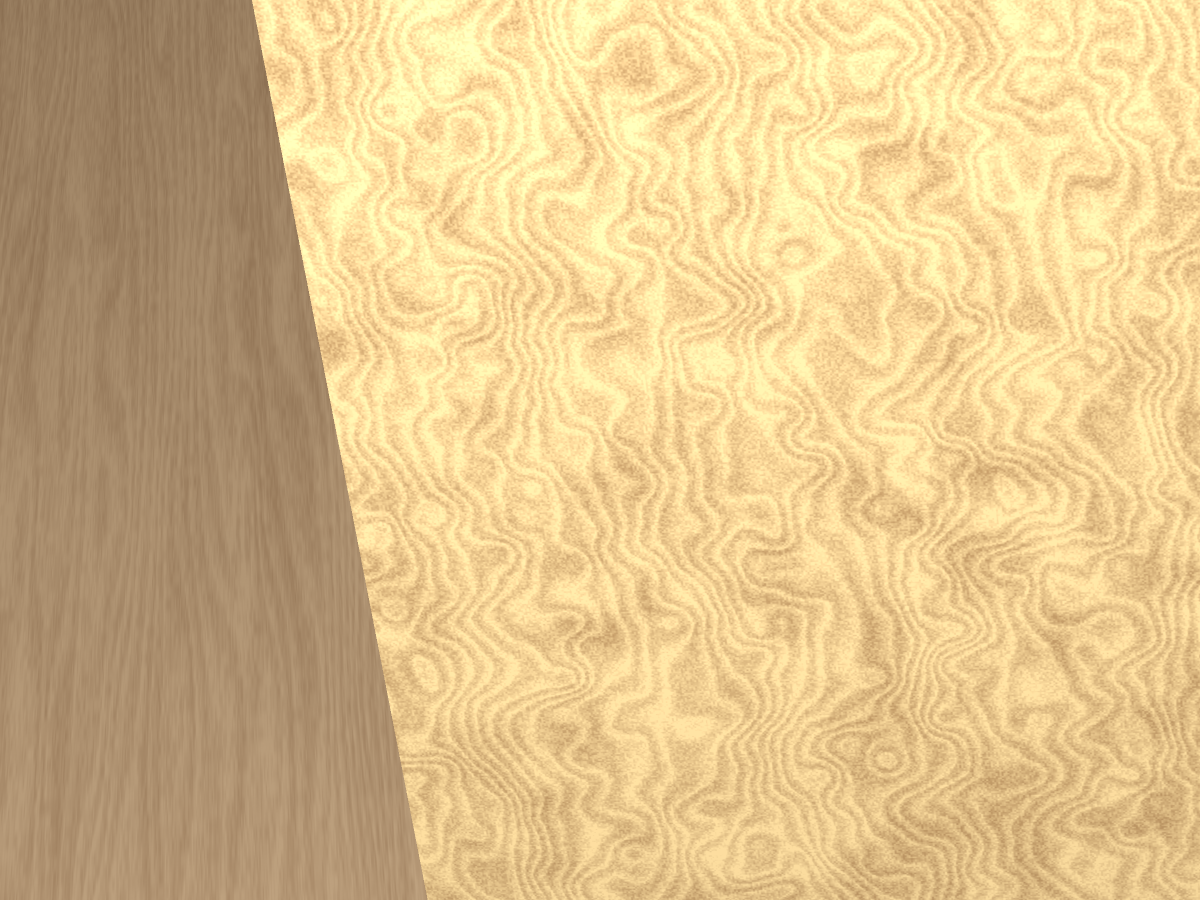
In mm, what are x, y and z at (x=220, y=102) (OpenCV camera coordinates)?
(-149, -136, 1490)

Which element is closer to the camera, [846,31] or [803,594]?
[846,31]

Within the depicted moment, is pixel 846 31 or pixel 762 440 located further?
pixel 762 440

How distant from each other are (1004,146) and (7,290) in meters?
0.829

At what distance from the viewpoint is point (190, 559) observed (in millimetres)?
1243

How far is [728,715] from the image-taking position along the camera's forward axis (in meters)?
0.691

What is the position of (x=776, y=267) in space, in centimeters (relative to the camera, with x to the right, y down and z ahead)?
(2.9, -3.0, 63.3)

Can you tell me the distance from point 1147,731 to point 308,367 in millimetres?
680

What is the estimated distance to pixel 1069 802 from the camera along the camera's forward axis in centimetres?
69.4

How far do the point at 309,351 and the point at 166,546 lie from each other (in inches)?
4.56

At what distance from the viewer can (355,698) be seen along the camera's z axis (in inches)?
46.18

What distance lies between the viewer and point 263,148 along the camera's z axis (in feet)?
4.779

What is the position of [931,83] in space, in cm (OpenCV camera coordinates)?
(5.3, -5.9, 60.9)

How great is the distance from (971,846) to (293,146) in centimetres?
18.7

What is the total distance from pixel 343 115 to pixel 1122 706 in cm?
17.8

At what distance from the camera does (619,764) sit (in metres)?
0.700

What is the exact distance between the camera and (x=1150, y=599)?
26.20 inches

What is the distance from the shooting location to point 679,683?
2.255ft

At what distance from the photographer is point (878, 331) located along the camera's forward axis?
63.8 cm

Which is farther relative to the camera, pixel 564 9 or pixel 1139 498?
pixel 1139 498

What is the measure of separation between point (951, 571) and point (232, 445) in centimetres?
65.5
